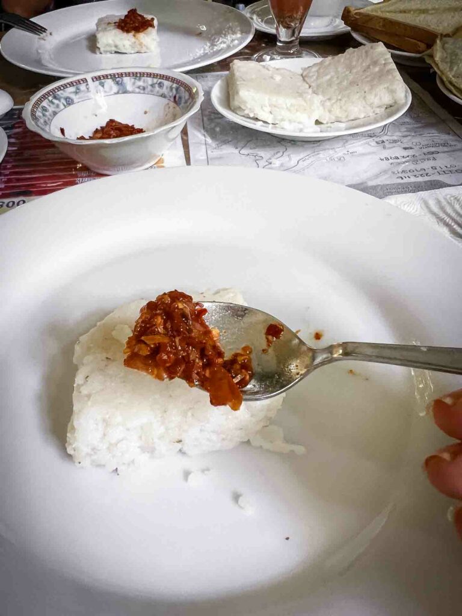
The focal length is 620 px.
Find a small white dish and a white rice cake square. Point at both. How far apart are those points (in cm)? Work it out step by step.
Small white dish: at (315, 130), depth ≈ 50.3 cm
White rice cake square: at (356, 83), depth ≈ 51.6 cm
Gap in the image plane ≈ 5.6 cm
Depth gap = 51.6 - 50.3 = 1.3 cm
Total distance = sqrt(gap in the image plane^2 + depth gap^2) = sqrt(5.6^2 + 1.3^2) = 5.7 cm
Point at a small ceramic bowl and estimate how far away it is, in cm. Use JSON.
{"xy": [119, 104], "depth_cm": 51.1}
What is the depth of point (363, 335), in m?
0.37
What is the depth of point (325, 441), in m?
0.33
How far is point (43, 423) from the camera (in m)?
0.34
